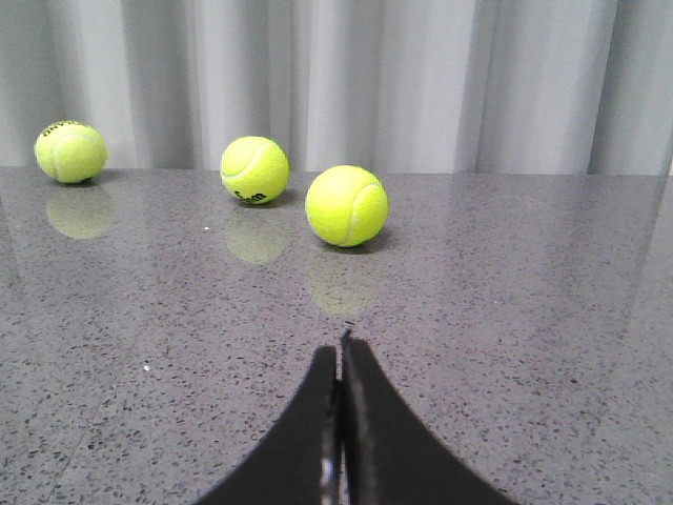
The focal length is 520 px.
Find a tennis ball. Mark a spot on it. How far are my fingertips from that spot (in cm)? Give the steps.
Where the fingertips would meet: pixel (346, 382), depth ≈ 11.7 cm
Tennis ball: pixel (70, 152), depth ≈ 54.0 cm
Forward = object depth - fingertip depth = 54.0 - 11.7 = 42.3 cm
Right of the fingertips ≈ -27.4 cm
Down from the fingertips ≈ -12.3 cm
Distance = √(forward² + right² + down²) = √(42.3² + (-27.4)² + (-12.3)²) = 51.9 cm
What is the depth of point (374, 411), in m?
0.083
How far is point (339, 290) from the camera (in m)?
0.362
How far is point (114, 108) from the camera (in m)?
0.624
